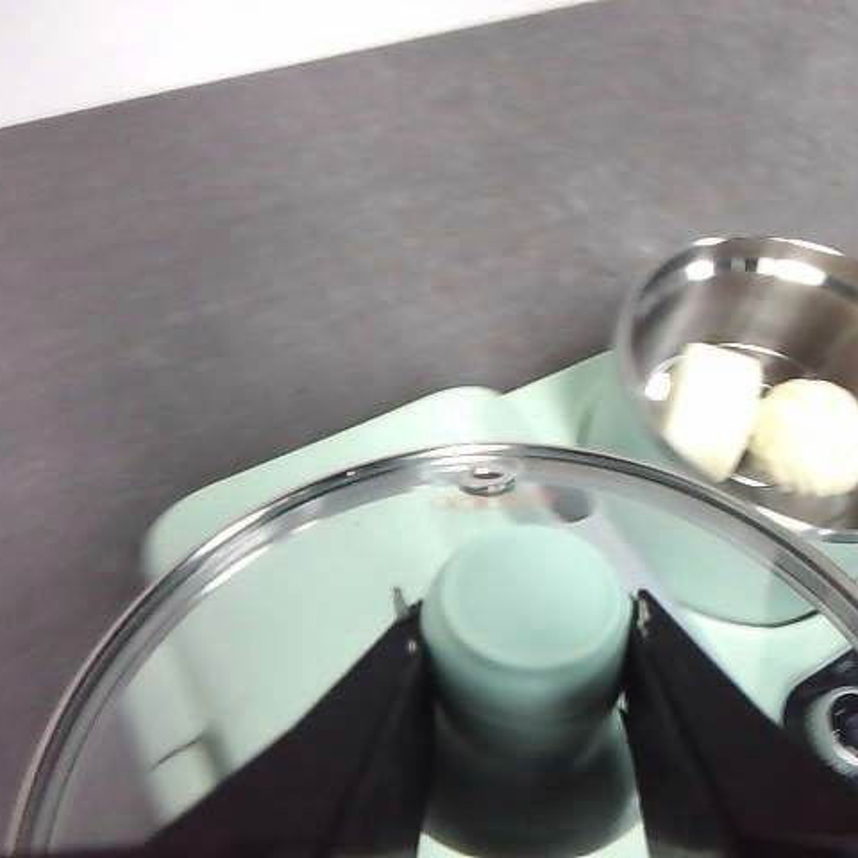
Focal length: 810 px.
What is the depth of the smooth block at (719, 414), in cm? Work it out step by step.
Real size ≈ 4.0 cm
Edge pixels: (666, 402), (754, 422)
Size in the image = √((754 - 666)² + (422 - 402)²) = 90 px
Depth = focal length · real size / size in the image = 810 · 4.0 / 90 = 36.0 cm
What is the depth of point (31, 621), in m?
0.38
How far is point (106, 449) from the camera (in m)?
0.43
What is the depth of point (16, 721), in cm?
35.2
